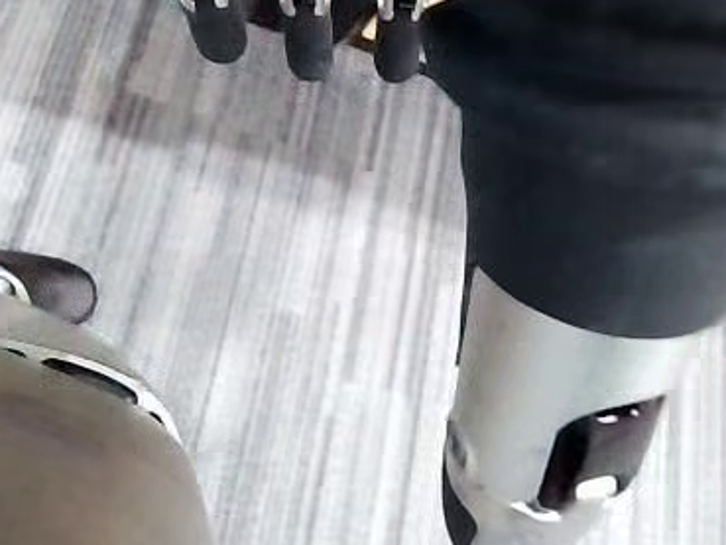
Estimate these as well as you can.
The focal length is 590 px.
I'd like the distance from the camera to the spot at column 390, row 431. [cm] around 66.4 cm
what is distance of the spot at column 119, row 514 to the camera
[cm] around 16.1 cm
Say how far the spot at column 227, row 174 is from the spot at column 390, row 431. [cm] around 32.7 cm
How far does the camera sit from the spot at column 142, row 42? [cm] around 58.6 cm
